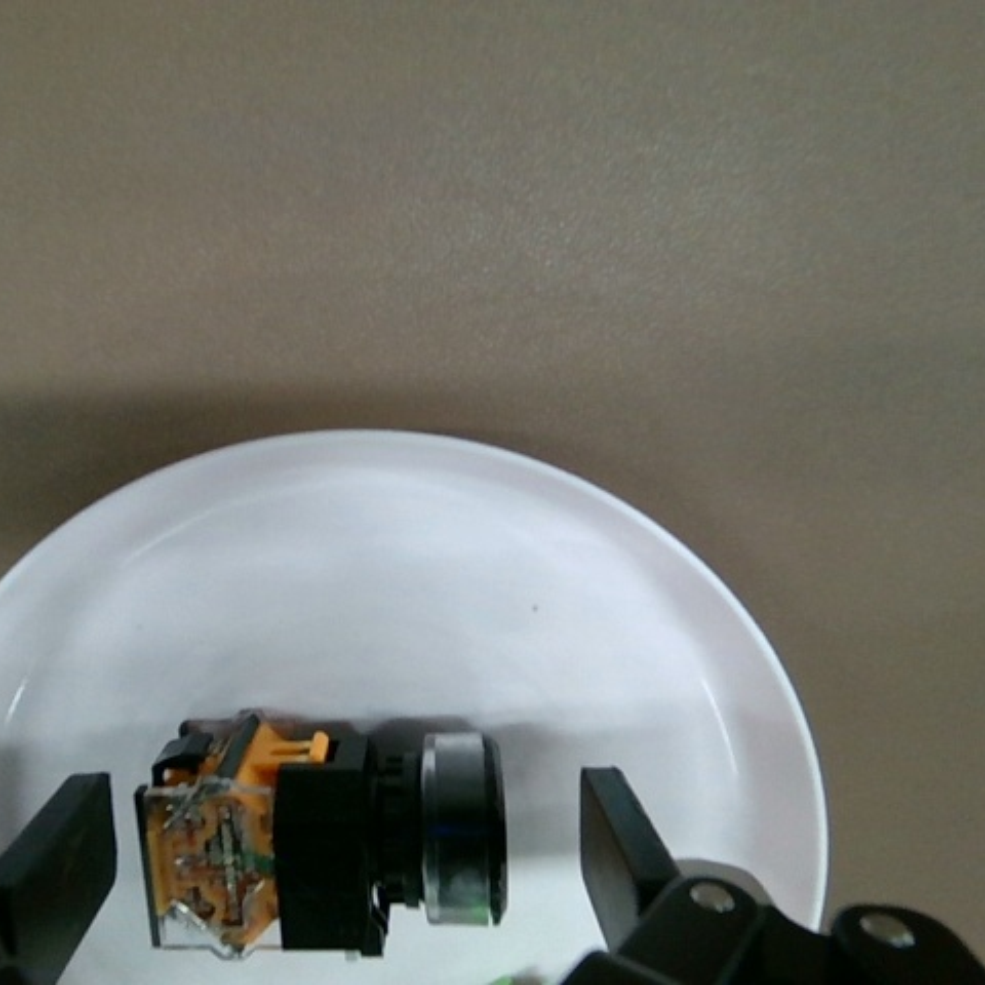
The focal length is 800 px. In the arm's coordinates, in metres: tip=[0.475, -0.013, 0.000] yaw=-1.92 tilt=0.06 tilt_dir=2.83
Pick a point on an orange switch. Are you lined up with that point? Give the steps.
Orange switch: at (323, 838)
Going straight down, the gripper lands at: (346, 784)
Error right in the picture ≈ -0.003 m
Error up in the picture ≈ 0.003 m
Picture right, in the arm's axes = (cos(yaw), sin(yaw)) = (cos(-1.92), sin(-1.92)) = (-0.342, -0.940)
Picture up, in the arm's axes = (-sin(yaw), cos(yaw)) = (0.940, -0.342)
Move = error right × picture right + error up × picture up = -0.003 × (-0.342, -0.940) + 0.003 × (0.940, -0.342) = (0.004, 0.002) m
Target = tip + move = (0.475, -0.013) + (0.004, 0.002) = (0.479, -0.011) m
Length of the move = √(0.004² + 0.002²) = 0.004 m
Lined up (within 0.02 m)? 0.004 < 0.02, so yes
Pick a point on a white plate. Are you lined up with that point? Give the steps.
White plate: at (353, 614)
Going straight down, the gripper lands at: (346, 784)
Error right in the picture ≈ 0.002 m
Error up in the picture ≈ 0.034 m
Picture right, in the arm's axes = (cos(yaw), sin(yaw)) = (cos(-1.92), sin(-1.92)) = (-0.342, -0.940)
Picture up, in the arm's axes = (-sin(yaw), cos(yaw)) = (0.940, -0.342)
Move = error right × picture right + error up × picture up = 0.002 × (-0.342, -0.940) + 0.034 × (0.940, -0.342) = (0.031, -0.014) m
Target = tip + move = (0.475, -0.013) + (0.031, -0.014) = (0.506, -0.027) m
Length of the move = √(0.031² + (-0.014)²) = 0.034 m
Lined up (within 0.02 m)? 0.034 ≥ 0.02, so no
